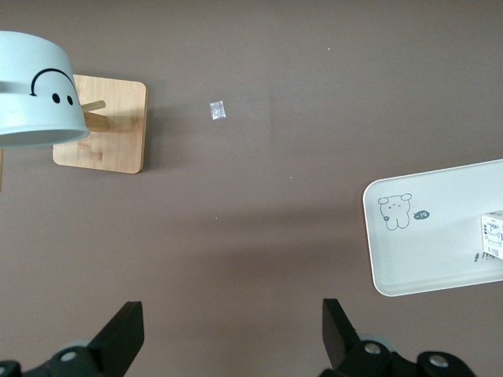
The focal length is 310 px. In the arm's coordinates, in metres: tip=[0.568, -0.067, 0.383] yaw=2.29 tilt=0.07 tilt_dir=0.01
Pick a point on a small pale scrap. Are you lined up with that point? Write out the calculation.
Small pale scrap: pixel (218, 111)
Spot straight below the gripper: (258, 195)
Gap right in the picture ≈ -0.067 m
Gap up in the picture ≈ 0.148 m
Picture right, in the arm's axes = (cos(yaw), sin(yaw)) = (cos(2.29), sin(2.29)) = (-0.659, 0.752)
Picture up, in the arm's axes = (-sin(yaw), cos(yaw)) = (-0.752, -0.659)
Move = gap right · picture right + gap up · picture up = -0.067 · (-0.659, 0.752) + 0.148 · (-0.752, -0.659) = (-0.067, -0.148) m
Target = tip + move = (0.568, -0.067) + (-0.067, -0.148) = (0.501, -0.215) m
Length of the move = √((-0.067)² + (-0.148)²) = 0.162 m
Lined up (within 0.02 m)? 0.162 ≥ 0.02, so no
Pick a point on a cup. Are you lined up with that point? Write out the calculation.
Cup: pixel (35, 90)
Spot straight below the gripper: (258, 195)
Gap right in the picture ≈ -0.181 m
Gap up in the picture ≈ 0.139 m
Picture right, in the arm's axes = (cos(yaw), sin(yaw)) = (cos(2.29), sin(2.29)) = (-0.659, 0.752)
Picture up, in the arm's axes = (-sin(yaw), cos(yaw)) = (-0.752, -0.659)
Move = gap right · picture right + gap up · picture up = -0.181 · (-0.659, 0.752) + 0.139 · (-0.752, -0.659) = (0.015, -0.228) m
Target = tip + move = (0.568, -0.067) + (0.015, -0.228) = (0.583, -0.295) m
Length of the move = √(0.015² + (-0.228)²) = 0.228 m
Lined up (within 0.02 m)? 0.228 ≥ 0.02, so no
